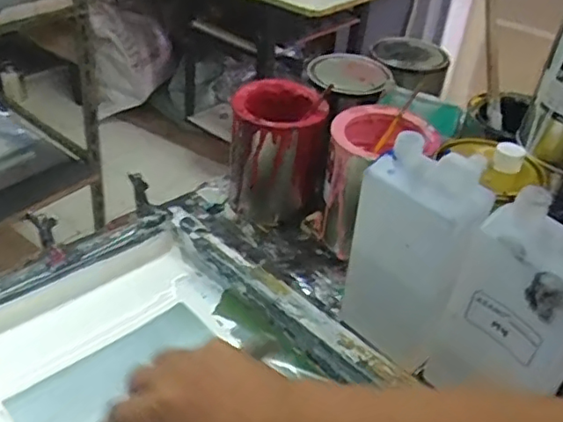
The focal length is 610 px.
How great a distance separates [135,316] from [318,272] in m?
0.21

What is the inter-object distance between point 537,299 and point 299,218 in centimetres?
34.6

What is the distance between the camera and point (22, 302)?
569 mm

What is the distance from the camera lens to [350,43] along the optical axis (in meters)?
1.97

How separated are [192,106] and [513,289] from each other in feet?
6.10

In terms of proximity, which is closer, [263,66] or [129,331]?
[129,331]

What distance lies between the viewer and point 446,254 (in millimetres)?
486

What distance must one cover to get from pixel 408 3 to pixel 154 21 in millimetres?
1029

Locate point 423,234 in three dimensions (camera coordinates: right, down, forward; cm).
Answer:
(11.3, 1.9, 49.2)

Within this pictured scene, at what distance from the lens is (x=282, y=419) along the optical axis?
1.322ft

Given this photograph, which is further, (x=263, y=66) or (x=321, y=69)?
(x=263, y=66)

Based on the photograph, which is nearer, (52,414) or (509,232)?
(509,232)

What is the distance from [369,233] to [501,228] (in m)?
0.12

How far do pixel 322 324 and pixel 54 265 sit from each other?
0.27 metres

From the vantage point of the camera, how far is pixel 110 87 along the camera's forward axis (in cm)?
242.6

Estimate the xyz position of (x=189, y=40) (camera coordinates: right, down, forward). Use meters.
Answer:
(-0.317, -0.586, 2.073)

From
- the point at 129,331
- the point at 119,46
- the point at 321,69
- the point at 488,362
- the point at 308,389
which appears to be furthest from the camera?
the point at 119,46

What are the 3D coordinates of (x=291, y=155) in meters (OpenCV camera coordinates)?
(0.011, -0.064, 0.691)

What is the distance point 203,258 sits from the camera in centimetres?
64.4

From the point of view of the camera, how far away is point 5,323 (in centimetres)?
56.2

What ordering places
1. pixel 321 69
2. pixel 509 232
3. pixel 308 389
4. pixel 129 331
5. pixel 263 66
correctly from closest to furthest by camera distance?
pixel 308 389
pixel 509 232
pixel 129 331
pixel 321 69
pixel 263 66

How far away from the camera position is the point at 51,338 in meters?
0.57

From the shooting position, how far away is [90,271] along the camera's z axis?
604 mm
